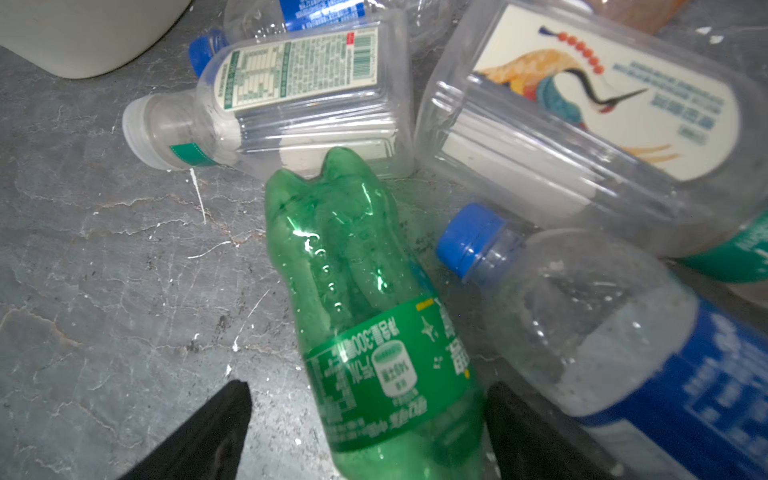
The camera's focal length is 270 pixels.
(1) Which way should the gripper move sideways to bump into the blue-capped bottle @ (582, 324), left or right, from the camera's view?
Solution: right
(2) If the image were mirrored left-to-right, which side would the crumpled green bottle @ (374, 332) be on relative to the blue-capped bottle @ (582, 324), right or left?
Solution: right
